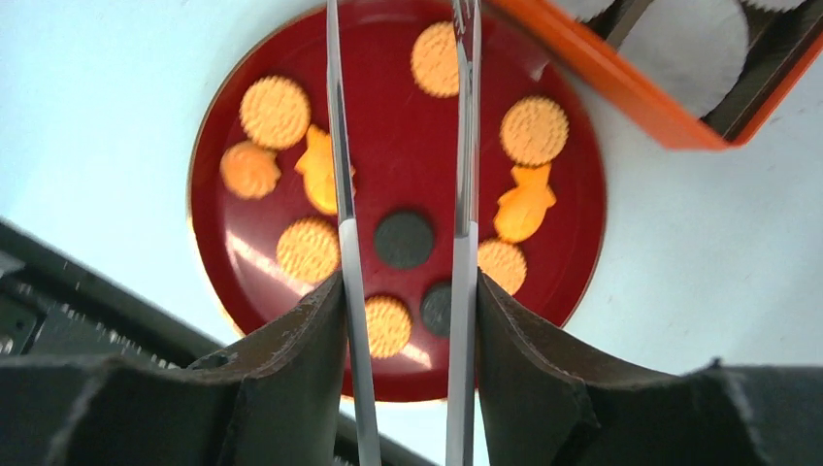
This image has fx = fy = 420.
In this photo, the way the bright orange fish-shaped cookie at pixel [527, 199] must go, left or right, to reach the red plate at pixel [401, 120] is left.
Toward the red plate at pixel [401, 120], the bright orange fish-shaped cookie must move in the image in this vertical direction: up.
